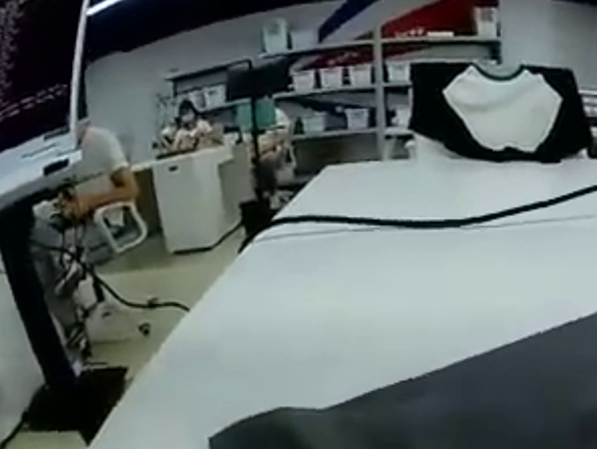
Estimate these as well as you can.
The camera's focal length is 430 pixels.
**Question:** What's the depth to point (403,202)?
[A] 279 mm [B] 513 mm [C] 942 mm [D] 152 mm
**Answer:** [B] 513 mm

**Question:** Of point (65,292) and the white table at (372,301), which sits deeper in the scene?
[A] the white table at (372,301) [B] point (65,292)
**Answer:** [B] point (65,292)

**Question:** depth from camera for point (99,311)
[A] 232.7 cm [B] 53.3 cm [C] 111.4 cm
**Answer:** [A] 232.7 cm

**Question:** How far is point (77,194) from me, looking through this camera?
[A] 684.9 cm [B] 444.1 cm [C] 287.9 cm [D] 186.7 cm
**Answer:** [D] 186.7 cm

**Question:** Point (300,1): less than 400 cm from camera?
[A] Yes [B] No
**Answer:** [B] No

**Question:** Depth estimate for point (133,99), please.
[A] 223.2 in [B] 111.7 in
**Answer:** [A] 223.2 in

